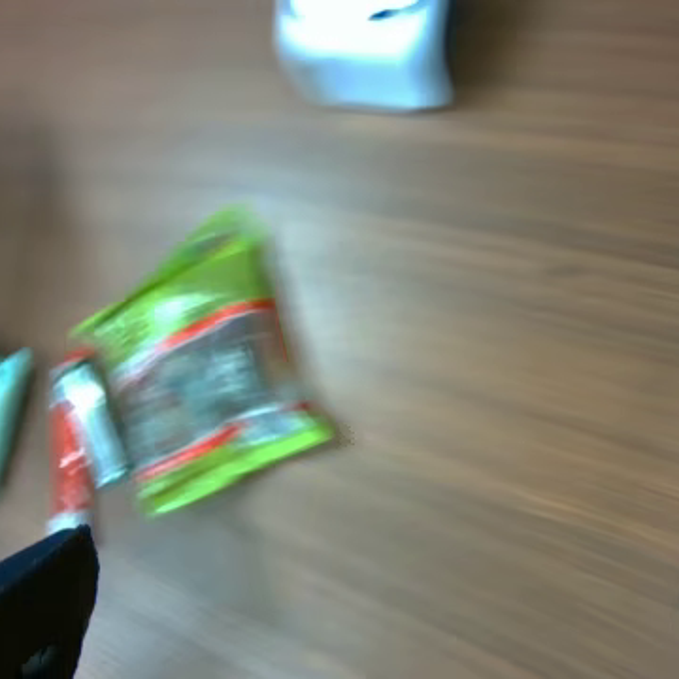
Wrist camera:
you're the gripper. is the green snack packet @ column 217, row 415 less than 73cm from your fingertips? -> Yes
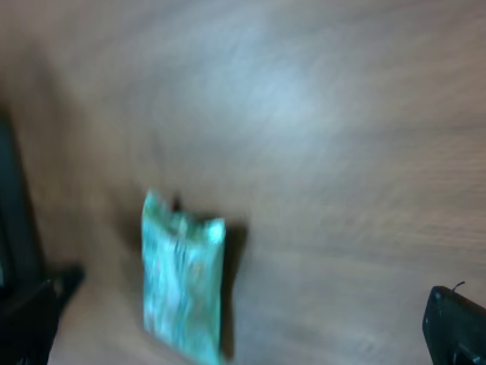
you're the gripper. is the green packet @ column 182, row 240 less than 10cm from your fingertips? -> No
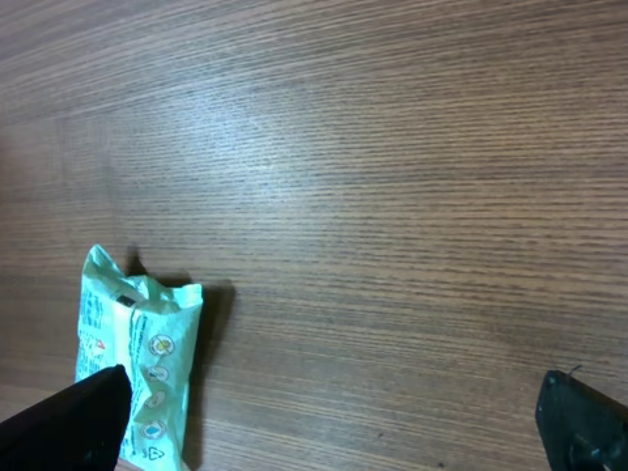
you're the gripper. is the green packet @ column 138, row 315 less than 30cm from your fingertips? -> Yes
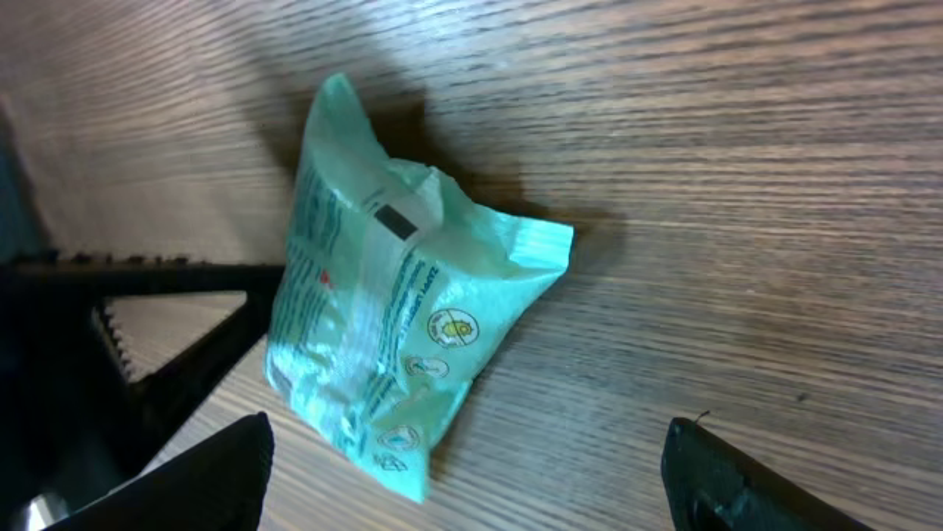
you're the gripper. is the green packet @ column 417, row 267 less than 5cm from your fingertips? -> Yes
